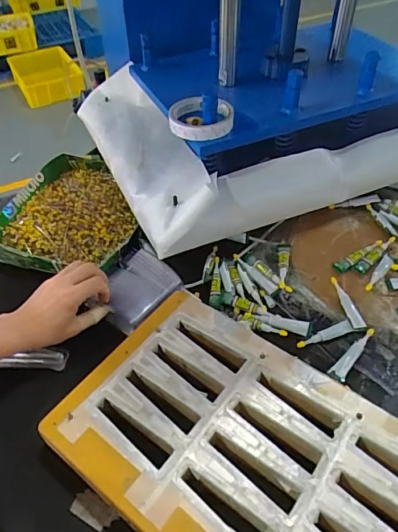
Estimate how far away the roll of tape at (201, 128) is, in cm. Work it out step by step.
Edges: (168, 118), (234, 118)
True size ~ 9.0 cm
Size in the image = 234 - 168 = 66 px
Focal length ~ 430 px
Distance = focal length * true size / size in the image = 430 * 9.0 / 66 = 58.6 cm
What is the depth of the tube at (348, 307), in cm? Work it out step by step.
Edges: (333, 277), (361, 330)
True size ~ 7.9 cm
Size in the image = sqrt((361 - 333)**2 + (330 - 277)**2) = 60 px
Distance = focal length * true size / size in the image = 430 * 7.9 / 60 = 56.6 cm
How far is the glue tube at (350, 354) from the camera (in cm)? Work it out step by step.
Edges: (371, 328), (338, 381)
True size ~ 7.5 cm
Size in the image = sqrt((371 - 338)**2 + (381 - 328)**2) = 62 px
Distance = focal length * true size / size in the image = 430 * 7.5 / 62 = 52.0 cm
